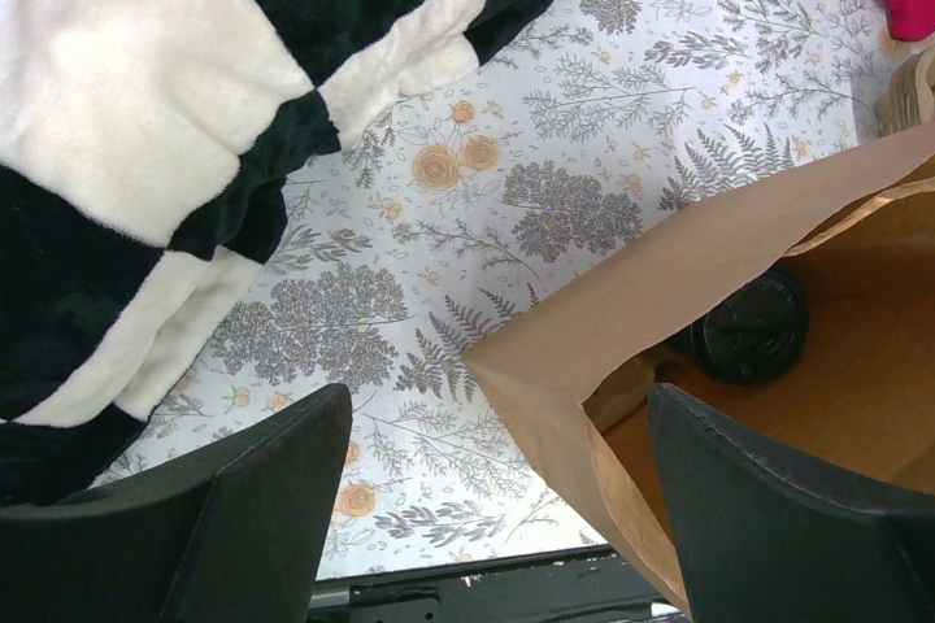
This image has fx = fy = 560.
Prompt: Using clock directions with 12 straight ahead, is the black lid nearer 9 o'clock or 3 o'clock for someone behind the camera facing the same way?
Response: 3 o'clock

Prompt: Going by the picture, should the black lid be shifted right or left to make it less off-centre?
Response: left

